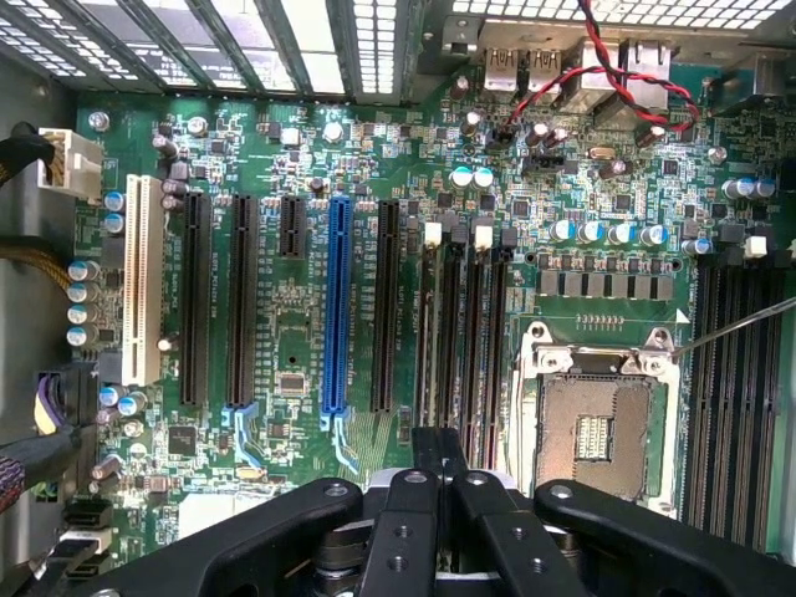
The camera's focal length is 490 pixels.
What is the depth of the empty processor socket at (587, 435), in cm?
22.4
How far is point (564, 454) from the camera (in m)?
0.218
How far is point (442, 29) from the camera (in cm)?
18.4
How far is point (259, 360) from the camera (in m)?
0.215
